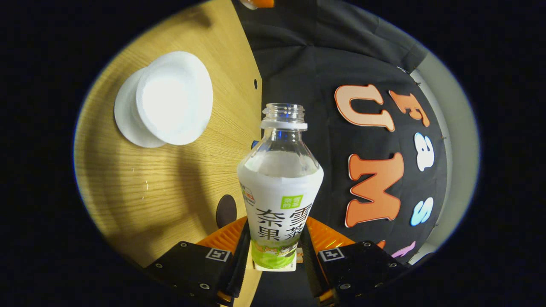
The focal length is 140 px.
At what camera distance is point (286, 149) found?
73mm

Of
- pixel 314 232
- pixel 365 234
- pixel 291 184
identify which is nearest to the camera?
pixel 291 184

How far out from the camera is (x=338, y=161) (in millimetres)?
494

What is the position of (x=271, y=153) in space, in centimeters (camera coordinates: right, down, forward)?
(-0.1, -0.2, 7.2)

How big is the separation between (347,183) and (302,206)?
487 millimetres

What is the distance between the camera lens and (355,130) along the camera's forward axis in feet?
1.601

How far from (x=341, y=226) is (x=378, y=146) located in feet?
1.338

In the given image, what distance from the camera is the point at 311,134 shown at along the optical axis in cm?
52.6

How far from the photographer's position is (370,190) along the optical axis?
0.438m

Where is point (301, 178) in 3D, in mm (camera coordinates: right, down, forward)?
(13, 12, 66)

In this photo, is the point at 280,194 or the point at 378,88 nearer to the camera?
the point at 280,194

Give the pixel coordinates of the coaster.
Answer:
(226, 211)

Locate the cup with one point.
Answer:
(175, 98)

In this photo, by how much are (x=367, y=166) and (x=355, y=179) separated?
0.261 ft

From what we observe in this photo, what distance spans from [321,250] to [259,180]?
67mm

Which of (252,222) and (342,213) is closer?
(252,222)

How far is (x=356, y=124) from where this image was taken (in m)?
0.487

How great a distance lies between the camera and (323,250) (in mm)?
65

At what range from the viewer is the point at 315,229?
0.308 feet
